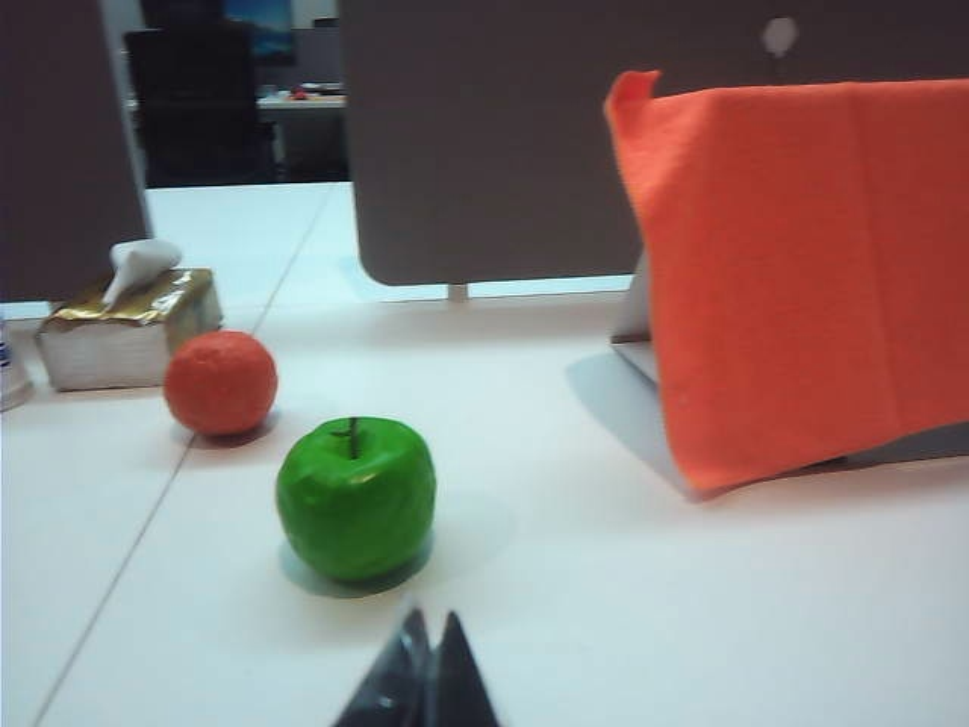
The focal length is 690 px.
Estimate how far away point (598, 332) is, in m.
0.65
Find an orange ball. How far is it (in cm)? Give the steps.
Pixel: (220, 383)
Edge pixels: (213, 330), (227, 436)
Size in pixels = sqrt((227 - 213)^2 + (436 - 330)^2) = 107 px
True size ≈ 7.2 cm
Distance from the camera = focal length * true size / size in pixels = 690 * 7.2 / 107 = 46.4 cm
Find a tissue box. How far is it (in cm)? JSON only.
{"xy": [129, 326], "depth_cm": 53.6}
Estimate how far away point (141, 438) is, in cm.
48.6
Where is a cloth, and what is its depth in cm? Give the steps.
Pixel: (803, 271)
Edge pixels: (787, 87), (787, 470)
Size in pixels = 470 - 87 = 383 px
True size ≈ 22.9 cm
Distance from the camera = focal length * true size / size in pixels = 690 * 22.9 / 383 = 41.3 cm
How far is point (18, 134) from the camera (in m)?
0.61
